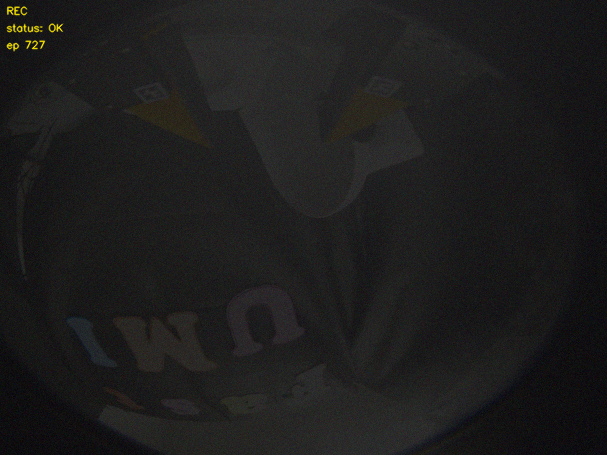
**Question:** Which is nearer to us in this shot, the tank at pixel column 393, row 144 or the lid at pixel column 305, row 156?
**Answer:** tank

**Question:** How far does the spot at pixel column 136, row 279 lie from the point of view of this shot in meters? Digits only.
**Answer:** 0.521

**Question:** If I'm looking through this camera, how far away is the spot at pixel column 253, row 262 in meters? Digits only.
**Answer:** 0.740

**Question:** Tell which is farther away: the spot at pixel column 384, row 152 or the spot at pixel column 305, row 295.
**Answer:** spot at pixel column 305, row 295

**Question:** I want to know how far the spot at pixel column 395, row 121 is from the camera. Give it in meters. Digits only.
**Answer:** 0.269

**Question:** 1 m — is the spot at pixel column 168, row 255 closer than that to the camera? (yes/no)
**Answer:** Yes

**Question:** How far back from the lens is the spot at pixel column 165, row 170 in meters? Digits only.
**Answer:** 0.585

